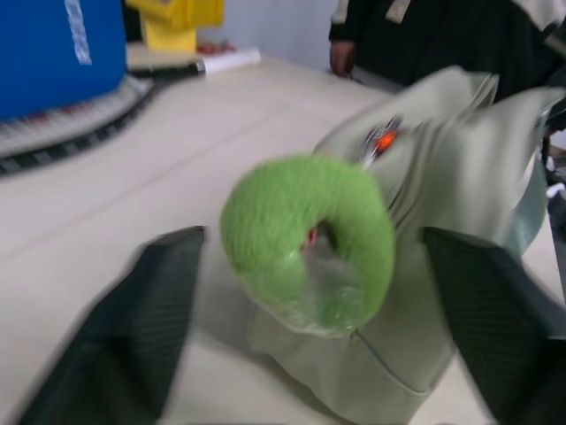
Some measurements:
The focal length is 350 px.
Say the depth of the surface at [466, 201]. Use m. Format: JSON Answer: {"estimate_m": 0.114}
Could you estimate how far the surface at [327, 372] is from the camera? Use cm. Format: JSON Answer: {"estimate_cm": 16.4}
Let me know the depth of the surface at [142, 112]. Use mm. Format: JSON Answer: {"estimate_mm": 447}
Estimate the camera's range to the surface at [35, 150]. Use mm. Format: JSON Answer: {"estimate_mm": 323}
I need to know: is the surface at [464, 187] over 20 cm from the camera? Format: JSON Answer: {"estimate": false}
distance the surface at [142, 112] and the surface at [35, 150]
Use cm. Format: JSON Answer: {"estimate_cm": 15.2}
